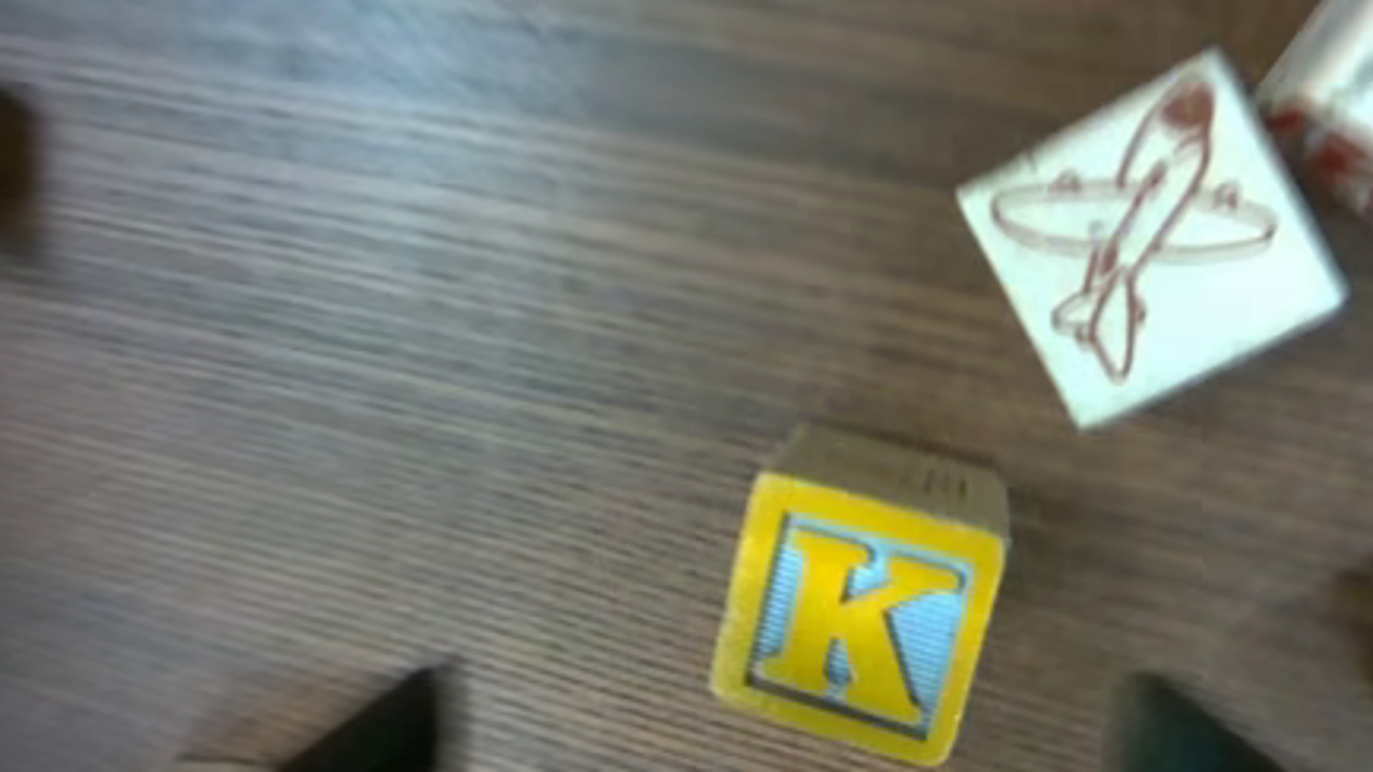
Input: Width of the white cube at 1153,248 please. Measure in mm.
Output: 30
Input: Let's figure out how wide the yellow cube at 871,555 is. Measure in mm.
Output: 29
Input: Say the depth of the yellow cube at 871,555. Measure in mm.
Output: 117
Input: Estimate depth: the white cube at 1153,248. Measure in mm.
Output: 109
